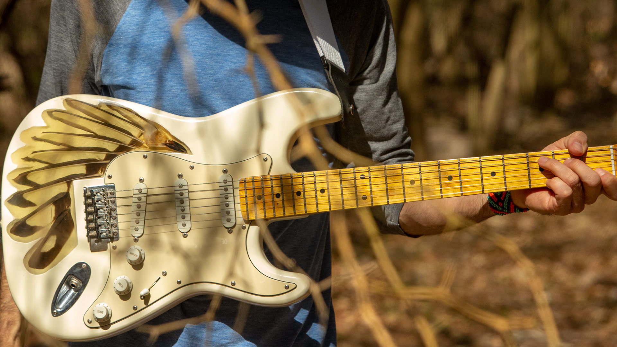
**From the camera, how far is the fret wire at (304, 192)? No need to be exact.**
I'd say 624 mm.

**Estimate depth: the colorful woven bracelet at (503, 204). No need to be exact.**
Approximately 667 mm.

**Say the depth of the single-coil pickup at (227, 200). No need to be exact.**
Roughly 618 mm from the viewpoint.

**Work out how far the fret wire at (304, 192) is from the single-coil pickup at (227, 200). No need to be exact.**
The distance is about 98 mm.

**Camera-to-spot at pixel (159, 207) range? No need to be exact.**
Roughly 613 mm from the viewpoint.

